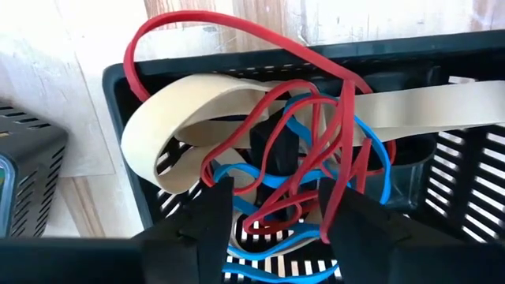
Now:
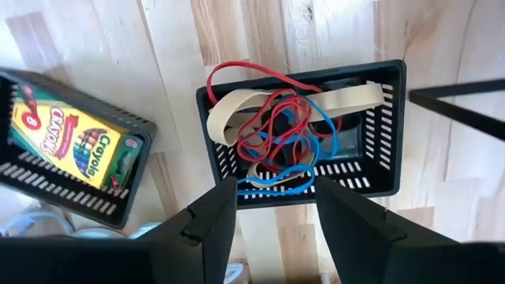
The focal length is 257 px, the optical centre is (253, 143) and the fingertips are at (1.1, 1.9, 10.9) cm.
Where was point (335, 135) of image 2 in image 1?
[389, 173]
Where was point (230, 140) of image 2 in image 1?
[175, 178]
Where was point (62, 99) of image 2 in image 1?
out of view
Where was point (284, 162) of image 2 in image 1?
[285, 217]
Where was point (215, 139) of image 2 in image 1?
[139, 173]
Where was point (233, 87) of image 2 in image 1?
[186, 68]
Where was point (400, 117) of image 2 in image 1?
out of view
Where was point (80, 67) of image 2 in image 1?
out of view
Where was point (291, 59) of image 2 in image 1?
[311, 28]
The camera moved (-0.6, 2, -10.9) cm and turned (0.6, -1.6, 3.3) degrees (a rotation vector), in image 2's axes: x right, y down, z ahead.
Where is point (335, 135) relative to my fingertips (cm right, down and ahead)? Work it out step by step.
Same point in image 1: (389, 173)
Lens distortion: small
Without the rotation = (389, 173) rotated by (-0.6, 1.6, -3.3) degrees = (400, 168)
Disparity in x = 400 − 335 = 65 px
Pixels from centre = 400 − 253 = 147 px
Depth = (focal length × move right − pixels from centre × move ahead) ÷ disparity = (257 × (-0.6) − 147 × (-10.9)) ÷ 65 = (-154.2 − (-1602.3)) ÷ 65 = 1448.1 ÷ 65 = 22.3 cm
Right of the camera = (x − centre x) × depth ÷ focal length = (335 − 253) × 22.3 ÷ 257 = 7.1 cm
Down from the camera = (y − centre y) × depth ÷ focal length = (135 − 143) × 22.3 ÷ 257 = -0.7 cm
From the fingertips = (right, down, depth) − fingertips = (7.1, -0.7, 22.3) − (1.1, 1.9, 10.9) = (6.0, -2.6, 11.4) cm
Would the fingertips close on that exact spot? no
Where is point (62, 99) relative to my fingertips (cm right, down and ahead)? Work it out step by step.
Same point in image 1: out of view, so can't triangulate
Depth ≈ 22.5 cm
Right of the camera ≈ -16.9 cm
Down from the camera ≈ -3.9 cm
From the fingertips = (right, down, depth) − fingertips = (-16.9, -3.9, 22.5) − (1.1, 1.9, 10.9) = (-18.0, -5.8, 11.6) cm
Would the fingertips close on that exact spot? no
